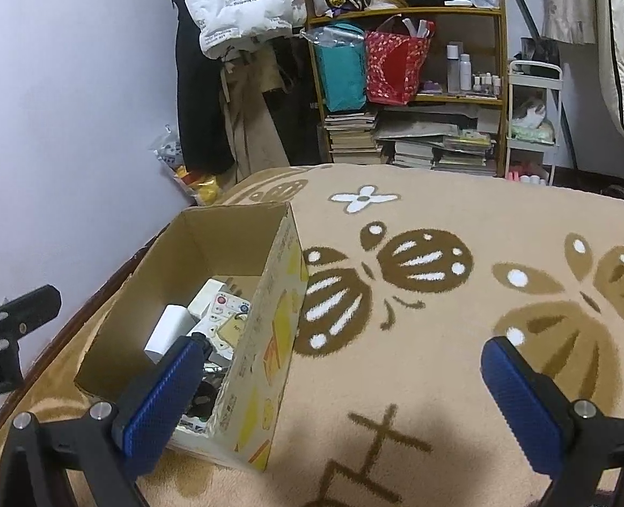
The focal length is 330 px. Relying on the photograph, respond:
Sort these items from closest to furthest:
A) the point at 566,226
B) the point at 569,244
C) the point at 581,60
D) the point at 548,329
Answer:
the point at 548,329 < the point at 569,244 < the point at 566,226 < the point at 581,60

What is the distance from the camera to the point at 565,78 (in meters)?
0.898

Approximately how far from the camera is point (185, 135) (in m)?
1.115

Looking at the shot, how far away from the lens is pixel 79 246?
1007mm

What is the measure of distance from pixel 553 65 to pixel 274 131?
1025 millimetres

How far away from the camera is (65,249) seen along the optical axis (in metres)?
0.953

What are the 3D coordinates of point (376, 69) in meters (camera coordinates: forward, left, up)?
(0.950, -0.202, 0.603)

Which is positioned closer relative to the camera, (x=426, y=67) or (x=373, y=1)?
(x=373, y=1)

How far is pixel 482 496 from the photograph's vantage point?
178mm

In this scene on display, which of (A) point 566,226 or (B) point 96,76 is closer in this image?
(A) point 566,226

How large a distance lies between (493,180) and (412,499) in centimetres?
51.8

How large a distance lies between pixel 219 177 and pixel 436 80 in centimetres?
92.3

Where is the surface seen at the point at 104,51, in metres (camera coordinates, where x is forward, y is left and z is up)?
(0.873, 0.789, 0.723)

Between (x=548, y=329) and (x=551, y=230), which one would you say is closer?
(x=548, y=329)

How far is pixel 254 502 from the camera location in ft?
0.697

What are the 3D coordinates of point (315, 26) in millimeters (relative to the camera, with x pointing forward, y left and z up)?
(974, 7, 800)

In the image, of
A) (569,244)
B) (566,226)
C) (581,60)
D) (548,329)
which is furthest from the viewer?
(581,60)

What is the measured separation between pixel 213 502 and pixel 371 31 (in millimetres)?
1191

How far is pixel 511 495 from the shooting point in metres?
0.169

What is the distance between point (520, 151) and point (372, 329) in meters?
1.156

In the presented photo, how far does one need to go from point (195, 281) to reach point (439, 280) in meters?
0.298

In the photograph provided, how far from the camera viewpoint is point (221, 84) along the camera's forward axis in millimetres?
1037

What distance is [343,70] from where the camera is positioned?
0.998 metres
